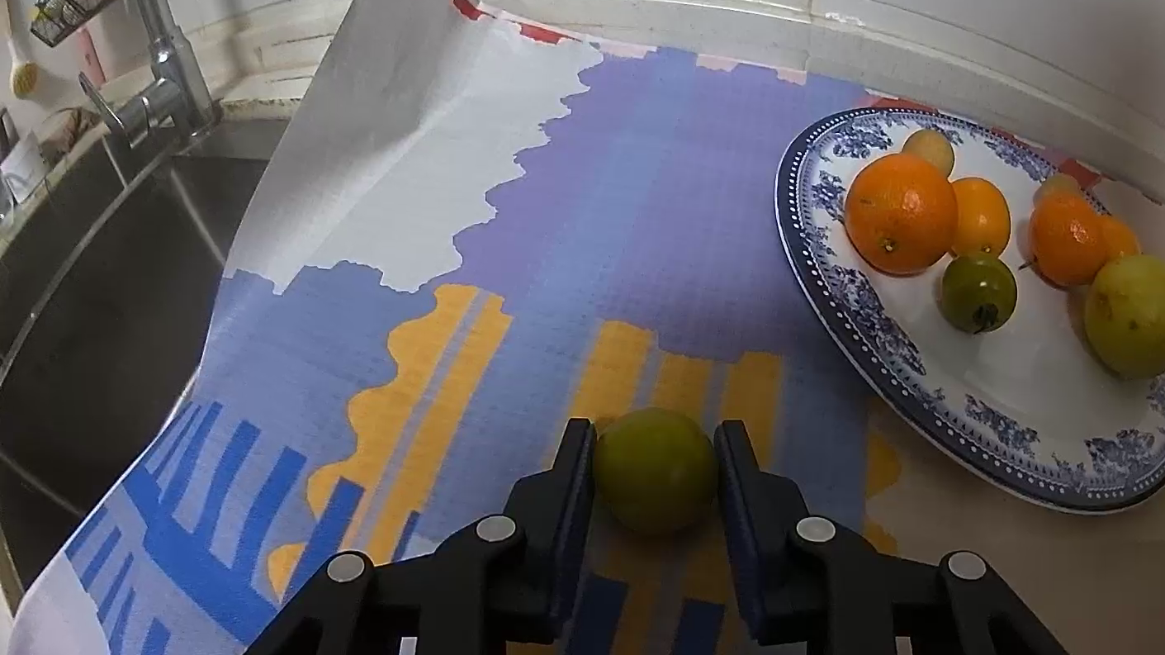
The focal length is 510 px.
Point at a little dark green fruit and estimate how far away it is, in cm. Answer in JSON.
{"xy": [653, 462], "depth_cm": 10.3}
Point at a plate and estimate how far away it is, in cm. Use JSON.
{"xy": [1015, 402], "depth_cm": 13.5}
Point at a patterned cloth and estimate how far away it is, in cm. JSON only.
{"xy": [506, 261], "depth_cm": 17.4}
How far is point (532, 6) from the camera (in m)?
0.264
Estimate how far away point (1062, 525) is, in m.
0.109
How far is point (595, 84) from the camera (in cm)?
25.6
